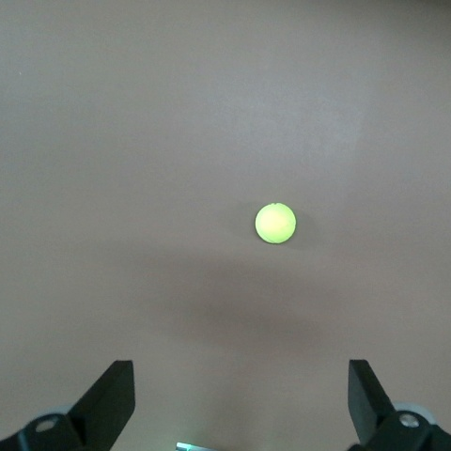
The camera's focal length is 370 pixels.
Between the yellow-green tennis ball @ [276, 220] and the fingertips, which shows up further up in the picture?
The yellow-green tennis ball @ [276, 220] is further up in the picture.

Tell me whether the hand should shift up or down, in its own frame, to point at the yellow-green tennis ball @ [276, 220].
To aim directly at the yellow-green tennis ball @ [276, 220], the end effector must shift, in its own frame, up.

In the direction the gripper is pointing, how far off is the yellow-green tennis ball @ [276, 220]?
Looks like 0.423 metres.

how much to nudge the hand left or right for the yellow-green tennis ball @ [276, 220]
0.027 metres right to line up with the yellow-green tennis ball @ [276, 220].

